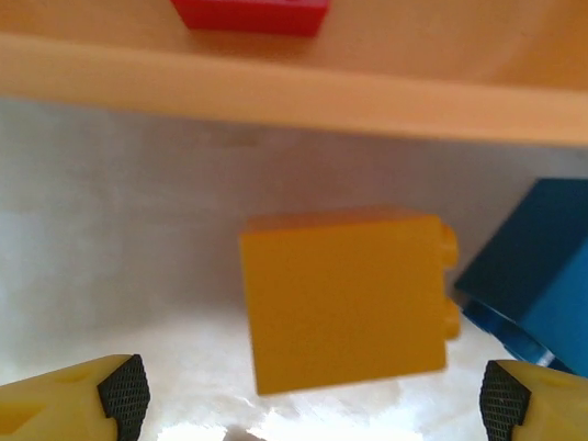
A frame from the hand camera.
- If a spotlight crossed the photo starting at the right edge, would it light the blue lego near (x=581, y=273) after or before lighting the centre?
(A) before (B) after
- A
- Putting the orange-yellow lego near (x=346, y=301) into the spot the blue lego near (x=581, y=273) currently occupies means moving it which way in the image, right or left?
(A) left (B) right
- B
